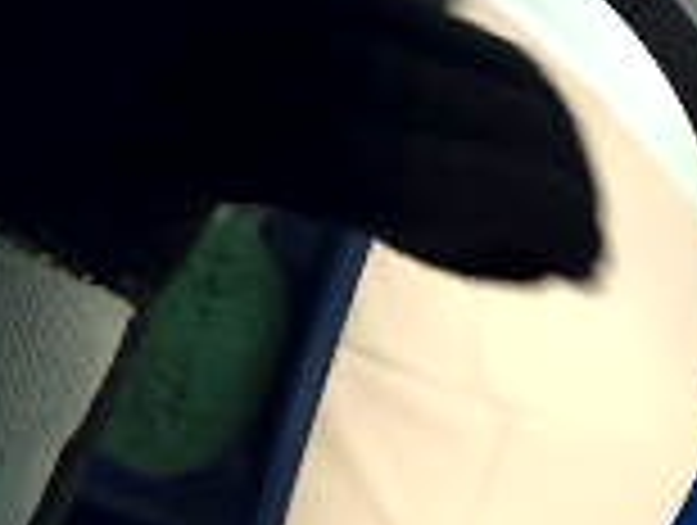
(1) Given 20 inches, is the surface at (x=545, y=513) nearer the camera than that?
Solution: yes
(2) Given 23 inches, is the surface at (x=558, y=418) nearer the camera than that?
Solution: yes
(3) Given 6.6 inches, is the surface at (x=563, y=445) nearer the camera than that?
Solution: no
